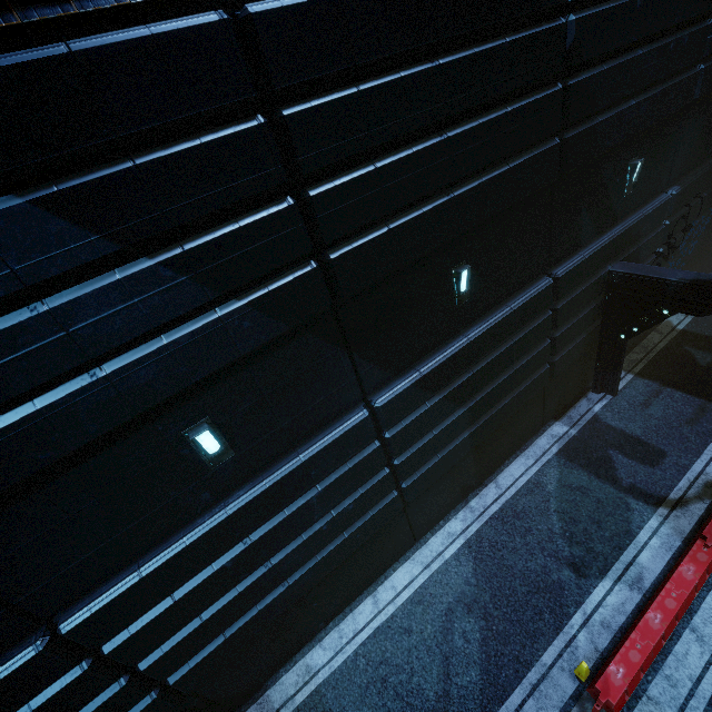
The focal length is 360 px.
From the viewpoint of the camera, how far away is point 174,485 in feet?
18.3

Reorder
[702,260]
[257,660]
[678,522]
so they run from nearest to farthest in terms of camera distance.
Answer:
[257,660], [678,522], [702,260]

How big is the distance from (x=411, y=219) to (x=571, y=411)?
34.6 feet

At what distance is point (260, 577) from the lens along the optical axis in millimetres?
7094

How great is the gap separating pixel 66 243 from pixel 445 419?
7.81 m

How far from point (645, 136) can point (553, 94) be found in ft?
15.8

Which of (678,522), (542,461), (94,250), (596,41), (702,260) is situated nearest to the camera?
(94,250)

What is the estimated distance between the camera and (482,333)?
8.20 m

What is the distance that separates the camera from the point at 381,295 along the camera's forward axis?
645 centimetres

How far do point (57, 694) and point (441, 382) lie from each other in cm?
842

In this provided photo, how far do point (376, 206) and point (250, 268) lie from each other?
219cm

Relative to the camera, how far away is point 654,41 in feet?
26.3

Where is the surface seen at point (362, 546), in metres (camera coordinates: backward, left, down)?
(-9.05, -0.16, 4.85)

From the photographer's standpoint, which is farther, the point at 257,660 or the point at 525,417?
the point at 525,417

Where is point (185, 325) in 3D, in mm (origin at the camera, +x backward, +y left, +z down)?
(-4664, 2237, -401)

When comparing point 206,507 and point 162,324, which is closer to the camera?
point 162,324

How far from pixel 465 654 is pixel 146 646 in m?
6.83

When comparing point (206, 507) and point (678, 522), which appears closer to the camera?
point (206, 507)

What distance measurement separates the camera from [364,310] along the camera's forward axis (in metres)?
6.37

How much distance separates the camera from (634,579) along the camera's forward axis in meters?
8.57

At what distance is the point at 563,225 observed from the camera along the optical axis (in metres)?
8.80

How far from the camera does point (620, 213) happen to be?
10102 mm

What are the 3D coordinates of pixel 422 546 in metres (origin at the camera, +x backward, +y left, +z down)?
(-10.48, -1.95, 5.62)
